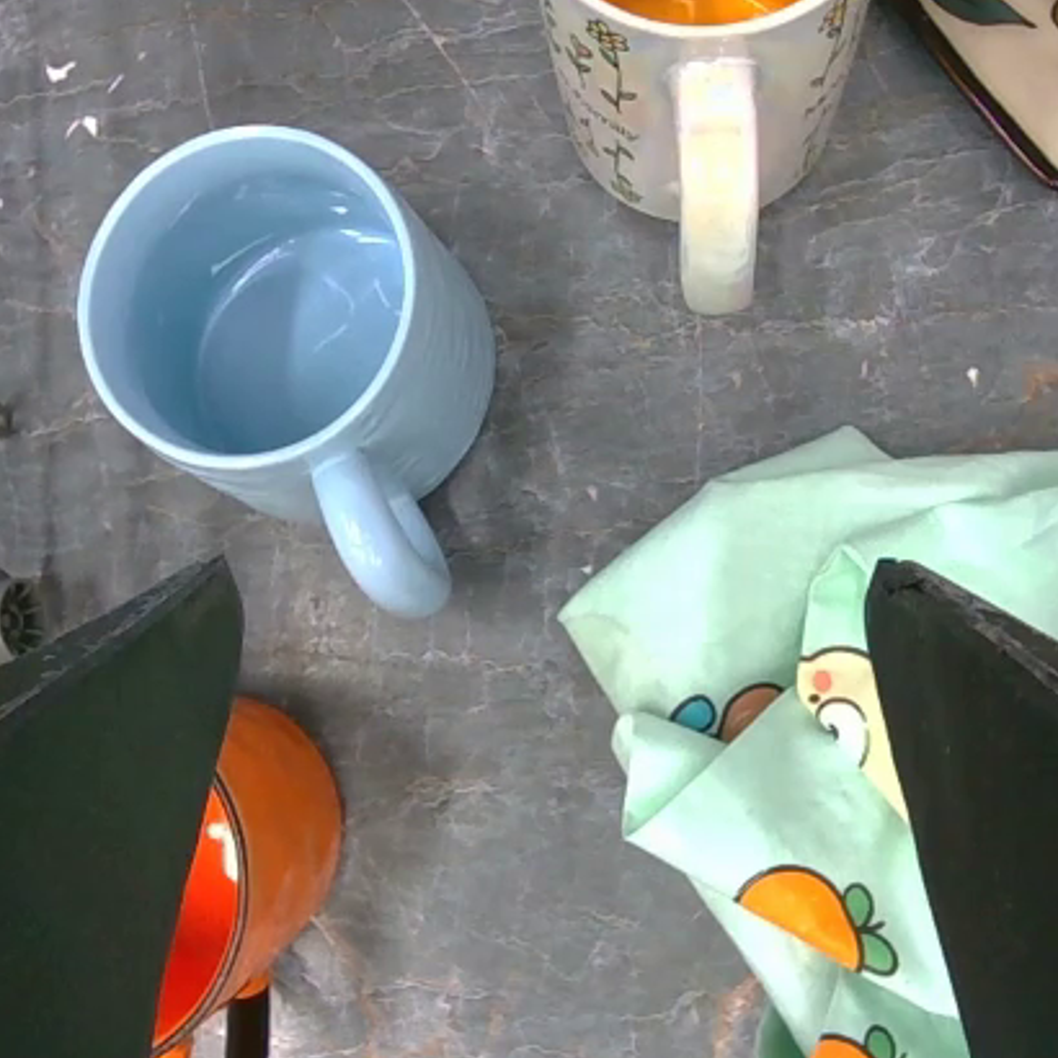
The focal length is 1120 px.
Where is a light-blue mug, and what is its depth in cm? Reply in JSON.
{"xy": [290, 352], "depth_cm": 36.3}
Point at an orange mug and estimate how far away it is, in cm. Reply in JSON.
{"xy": [267, 842], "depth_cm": 27.4}
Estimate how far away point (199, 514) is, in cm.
36.4
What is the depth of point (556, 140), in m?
0.37
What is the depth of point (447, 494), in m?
0.36
